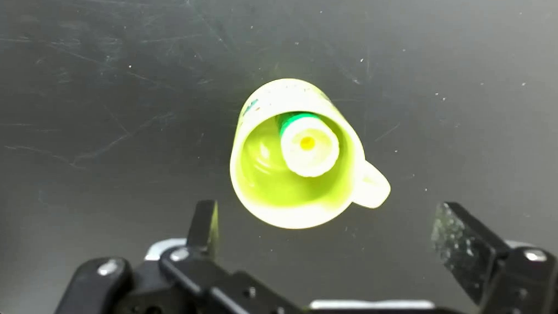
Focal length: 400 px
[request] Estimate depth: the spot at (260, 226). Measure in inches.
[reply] The camera is 15.1 in from the spot at (260, 226).
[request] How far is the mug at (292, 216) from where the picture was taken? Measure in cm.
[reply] 26.8 cm, roughly.
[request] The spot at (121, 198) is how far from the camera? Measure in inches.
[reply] The depth is 14.4 in.
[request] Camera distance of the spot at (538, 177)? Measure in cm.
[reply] Roughly 37.8 cm.
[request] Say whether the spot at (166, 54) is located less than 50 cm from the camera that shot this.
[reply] yes
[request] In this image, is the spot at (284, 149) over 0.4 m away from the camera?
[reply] no
